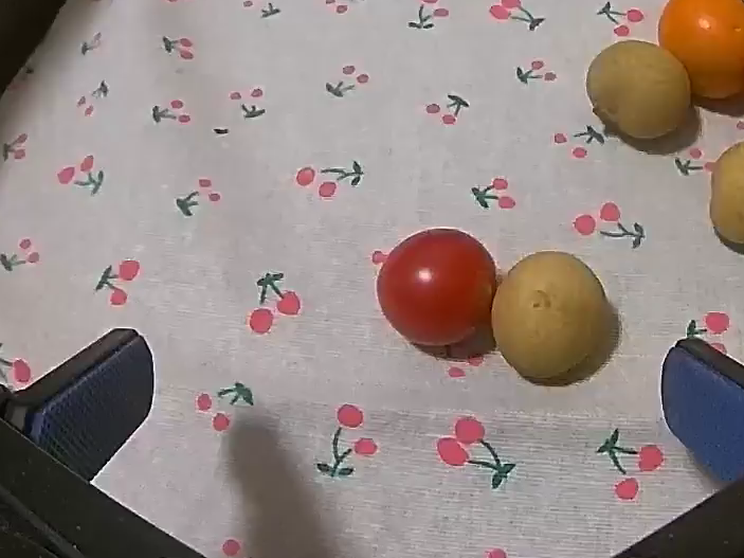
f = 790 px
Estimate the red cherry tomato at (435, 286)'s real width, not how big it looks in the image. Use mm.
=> Maybe 28mm.
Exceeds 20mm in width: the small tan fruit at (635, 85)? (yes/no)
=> yes
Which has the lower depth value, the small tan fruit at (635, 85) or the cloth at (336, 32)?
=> Going with the small tan fruit.
